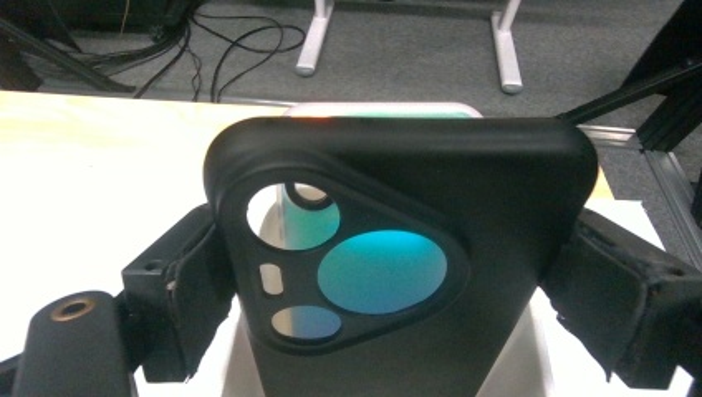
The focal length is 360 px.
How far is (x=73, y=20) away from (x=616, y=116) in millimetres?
1880

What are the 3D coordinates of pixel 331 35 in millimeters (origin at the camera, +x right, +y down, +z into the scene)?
(-75, -666, 1474)

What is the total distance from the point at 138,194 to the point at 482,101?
4.052 ft

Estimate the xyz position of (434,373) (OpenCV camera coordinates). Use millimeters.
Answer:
(24, 50, 102)

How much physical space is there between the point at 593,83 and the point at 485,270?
1.584 meters

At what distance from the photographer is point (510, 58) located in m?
1.329

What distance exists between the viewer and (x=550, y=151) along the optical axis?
66 mm

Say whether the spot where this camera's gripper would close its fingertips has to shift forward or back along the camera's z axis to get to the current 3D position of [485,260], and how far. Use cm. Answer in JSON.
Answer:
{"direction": "back", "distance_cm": 3.3}

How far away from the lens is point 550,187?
7.0 cm

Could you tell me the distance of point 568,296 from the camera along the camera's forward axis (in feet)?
0.261

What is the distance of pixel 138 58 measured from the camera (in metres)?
1.372

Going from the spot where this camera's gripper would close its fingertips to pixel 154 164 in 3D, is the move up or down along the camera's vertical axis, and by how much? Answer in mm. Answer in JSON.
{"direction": "up", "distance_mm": 32}

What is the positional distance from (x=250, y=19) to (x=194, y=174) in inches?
59.44

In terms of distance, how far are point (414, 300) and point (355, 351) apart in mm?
22

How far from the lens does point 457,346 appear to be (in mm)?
95

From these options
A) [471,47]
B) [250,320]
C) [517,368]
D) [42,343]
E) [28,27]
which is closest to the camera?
[42,343]

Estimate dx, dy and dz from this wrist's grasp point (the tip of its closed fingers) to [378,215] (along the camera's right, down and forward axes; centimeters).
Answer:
(-0.3, -0.3, -4.1)

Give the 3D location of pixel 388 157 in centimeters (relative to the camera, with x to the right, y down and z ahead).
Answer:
(0.7, -0.7, 6.6)

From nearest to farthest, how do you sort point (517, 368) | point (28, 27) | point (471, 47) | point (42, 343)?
point (42, 343)
point (517, 368)
point (28, 27)
point (471, 47)

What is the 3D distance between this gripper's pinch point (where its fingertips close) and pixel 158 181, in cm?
20.9

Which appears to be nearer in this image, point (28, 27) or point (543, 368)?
point (543, 368)

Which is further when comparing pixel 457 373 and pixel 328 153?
pixel 457 373

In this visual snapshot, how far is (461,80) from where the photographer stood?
1.329 metres

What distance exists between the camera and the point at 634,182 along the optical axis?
3.542ft

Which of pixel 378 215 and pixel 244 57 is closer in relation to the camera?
pixel 378 215

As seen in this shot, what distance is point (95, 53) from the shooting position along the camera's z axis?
1.318m

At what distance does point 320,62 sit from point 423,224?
141.3 centimetres
